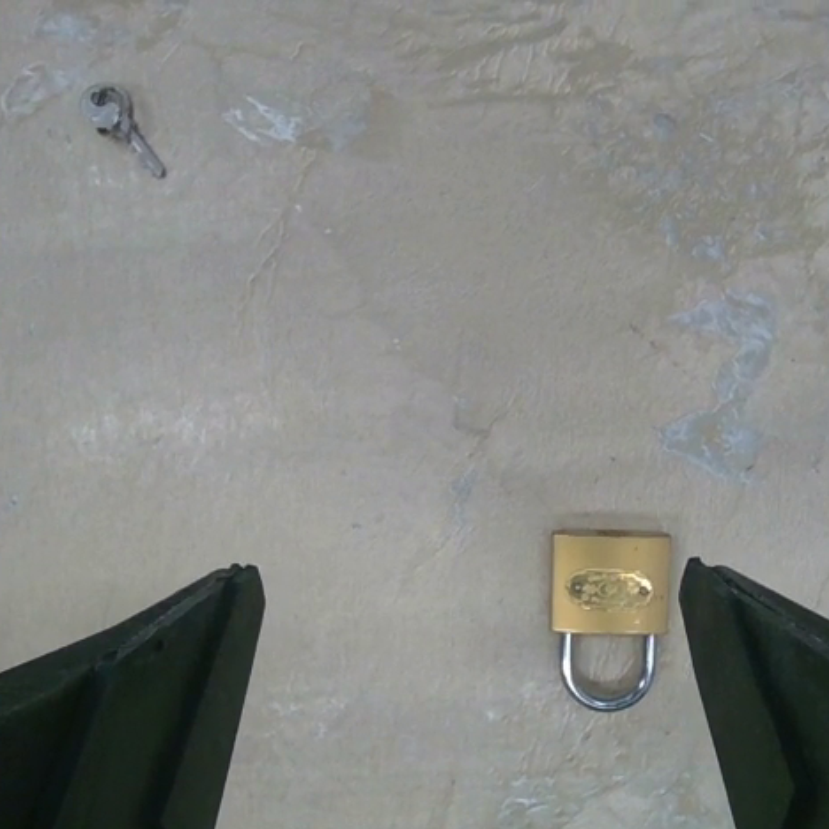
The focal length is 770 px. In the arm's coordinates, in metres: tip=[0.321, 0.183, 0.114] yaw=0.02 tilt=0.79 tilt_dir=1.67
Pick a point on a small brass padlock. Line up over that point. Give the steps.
Small brass padlock: at (612, 594)
Spot straight below the gripper: (502, 509)
Gap right in the picture ≈ 0.034 m
Gap up in the picture ≈ -0.026 m
Picture right, in the arm's axes = (cos(yaw), sin(yaw)) = (cos(0.02), sin(0.02)) = (1.000, 0.020)
Picture up, in the arm's axes = (-sin(yaw), cos(yaw)) = (-0.020, 1.000)
Move = gap right * picture right + gap up * picture up = 0.034 * (1.000, 0.020) + (-0.026) * (-0.020, 1.000) = (0.035, -0.025) m
Goal = tip + move = (0.321, 0.183) + (0.035, -0.025) = (0.356, 0.158) m
Length of the move = sqrt(0.035^2 + (-0.025)^2) = 0.043 m
Lined up before the move (within 0.02 m)? 0.043 >= 0.02, so no
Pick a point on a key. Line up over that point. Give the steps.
Key: at (123, 128)
Spot straight below the gripper: (502, 509)
Gap right in the picture ≈ -0.121 m
Gap up in the picture ≈ 0.122 m
Picture right, in the arm's axes = (cos(yaw), sin(yaw)) = (cos(0.02), sin(0.02)) = (1.000, 0.020)
Picture up, in the arm's axes = (-sin(yaw), cos(yaw)) = (-0.020, 1.000)
Move = gap right * picture right + gap up * picture up = -0.121 * (1.000, 0.020) + 0.122 * (-0.020, 1.000) = (-0.123, 0.120) m
Goal = tip + move = (0.321, 0.183) + (-0.123, 0.120) = (0.198, 0.303) m
Length of the move = sqrt((-0.123)^2 + 0.120^2) = 0.172 m
Lined up before the move (within 0.02 m)? 0.172 >= 0.02, so no
